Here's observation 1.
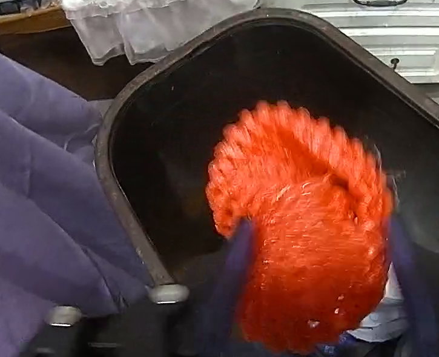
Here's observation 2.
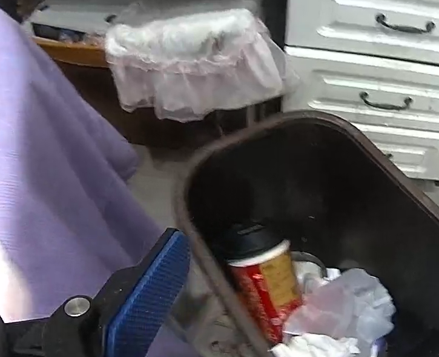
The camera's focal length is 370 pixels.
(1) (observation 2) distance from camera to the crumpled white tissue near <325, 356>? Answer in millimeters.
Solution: roughly 399 millimetres
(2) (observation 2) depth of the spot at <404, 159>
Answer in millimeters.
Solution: roughly 815 millimetres
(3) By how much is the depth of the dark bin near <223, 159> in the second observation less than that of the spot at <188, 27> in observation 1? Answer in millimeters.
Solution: 247 millimetres
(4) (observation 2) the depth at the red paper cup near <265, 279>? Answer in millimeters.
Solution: roughly 426 millimetres
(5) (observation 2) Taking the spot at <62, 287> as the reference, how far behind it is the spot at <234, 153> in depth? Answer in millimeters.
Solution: roughly 237 millimetres
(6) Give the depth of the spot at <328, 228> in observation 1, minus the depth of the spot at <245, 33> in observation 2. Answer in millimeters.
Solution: -523 millimetres
